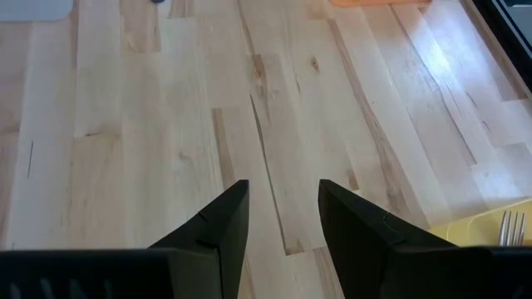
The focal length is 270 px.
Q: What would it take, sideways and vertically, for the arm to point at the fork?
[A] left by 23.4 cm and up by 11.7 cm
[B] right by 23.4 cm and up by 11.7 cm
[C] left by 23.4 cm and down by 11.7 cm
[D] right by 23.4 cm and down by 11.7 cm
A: [D] right by 23.4 cm and down by 11.7 cm
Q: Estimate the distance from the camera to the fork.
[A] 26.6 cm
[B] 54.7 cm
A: [A] 26.6 cm
